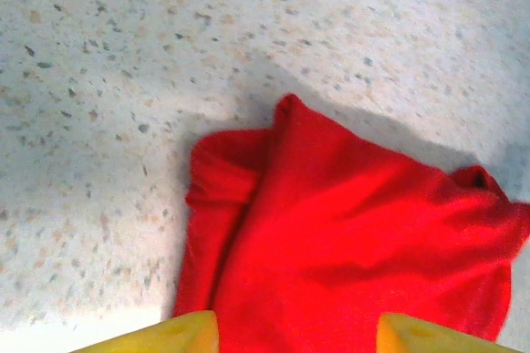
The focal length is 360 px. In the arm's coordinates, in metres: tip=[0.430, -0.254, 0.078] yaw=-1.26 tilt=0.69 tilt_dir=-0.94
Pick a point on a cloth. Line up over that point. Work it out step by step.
Cloth: pixel (321, 231)
Going straight down, the gripper lands at: (211, 261)
Error right in the image ≈ 0.045 m
Error up in the image ≈ 0.006 m
Image right, in the arm's axes = (cos(yaw), sin(yaw)) = (cos(-1.26), sin(-1.26)) = (0.306, -0.952)
Image up, in the arm's axes = (-sin(yaw), cos(yaw)) = (0.952, 0.306)
Move = error right · image right + error up · image up = 0.045 · (0.306, -0.952) + 0.006 · (0.952, 0.306) = (0.019, -0.041) m
Goal = tip + move = (0.430, -0.254) + (0.019, -0.041) = (0.449, -0.295) m
Length of the move = √(0.019² + (-0.041)²) = 0.045 m
Lined up already (within 0.02 m)? 0.045 ≥ 0.02, so no
